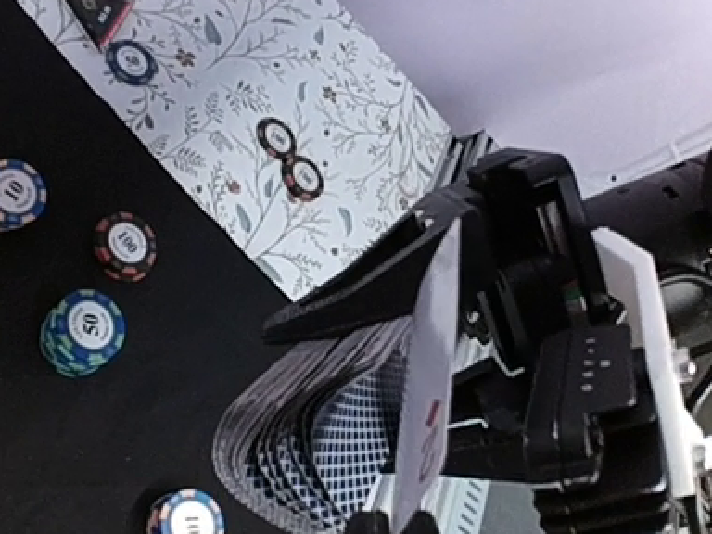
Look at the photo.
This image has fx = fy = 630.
Q1. How far does the camera sit from the surface at (481, 217)? Answer in centimetres. Tell me briefly.
A1. Depth: 16.6 cm.

Q2. Find the distance between the surface at (423, 25) and the camera. Answer in centimetres. Answer in a sentence.
A2. The depth is 72.3 cm.

Q3. How big is the depth gap between the surface at (171, 227) and the surface at (512, 438)? Answer in centimetres. Answer in a sentence.
A3. The gap is 23.2 cm.

Q4. Now find how far the surface at (230, 260) is from the surface at (184, 219). Answer in centimetres. Answer in a sentence.
A4. My estimate is 4.3 cm.

Q5. How far does the surface at (184, 219) lie from the point of view of this shot? Answer in centimetres. Answer in a sentence.
A5. That's 42.0 cm.

